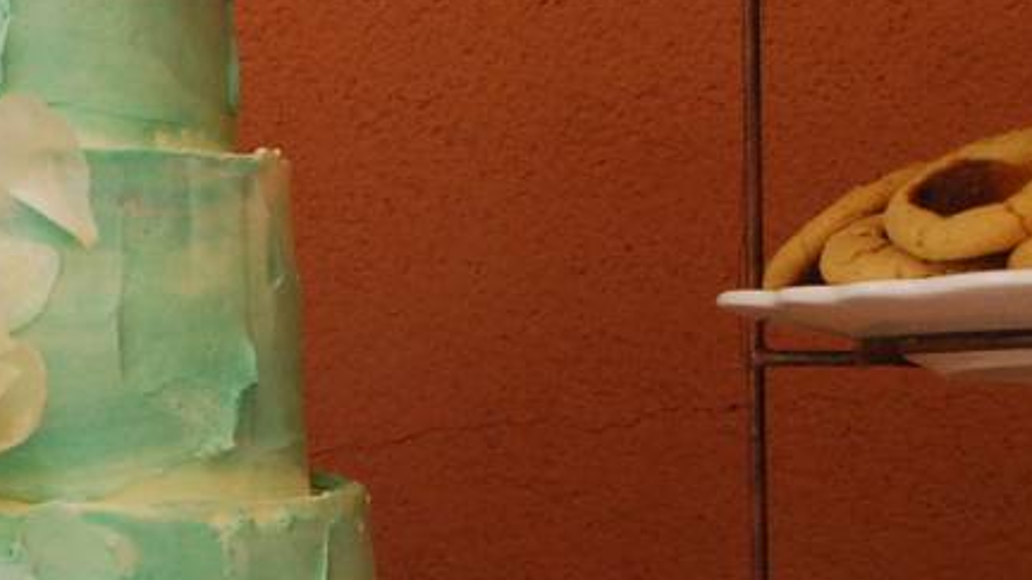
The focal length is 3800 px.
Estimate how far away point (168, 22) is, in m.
1.409
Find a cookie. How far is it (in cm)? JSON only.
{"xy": [827, 227], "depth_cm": 135.2}
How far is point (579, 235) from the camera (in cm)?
175.8
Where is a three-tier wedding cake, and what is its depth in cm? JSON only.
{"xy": [15, 340], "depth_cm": 133.3}
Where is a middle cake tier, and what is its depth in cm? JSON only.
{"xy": [108, 316], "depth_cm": 135.1}
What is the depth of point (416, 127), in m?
1.800
